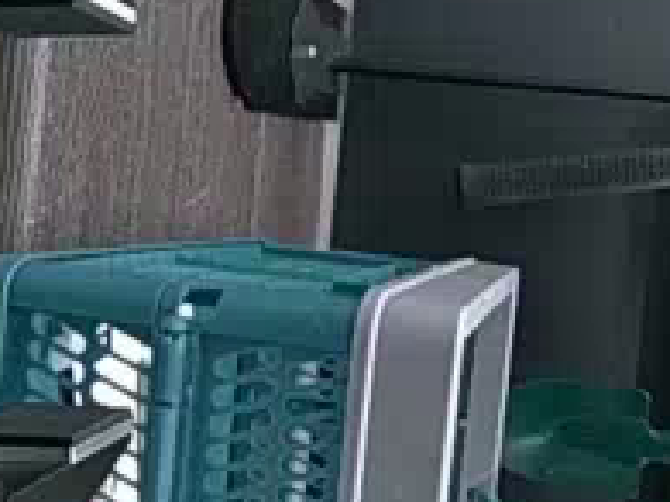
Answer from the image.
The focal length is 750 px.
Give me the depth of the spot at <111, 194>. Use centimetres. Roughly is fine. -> 32 centimetres.
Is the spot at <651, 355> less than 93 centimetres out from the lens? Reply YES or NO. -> YES.
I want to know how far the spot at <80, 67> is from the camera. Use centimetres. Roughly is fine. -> 29 centimetres.
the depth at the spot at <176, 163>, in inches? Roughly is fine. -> 14 inches.
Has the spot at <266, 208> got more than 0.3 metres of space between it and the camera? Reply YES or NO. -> YES.
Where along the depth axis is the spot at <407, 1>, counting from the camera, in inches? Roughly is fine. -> 21 inches.
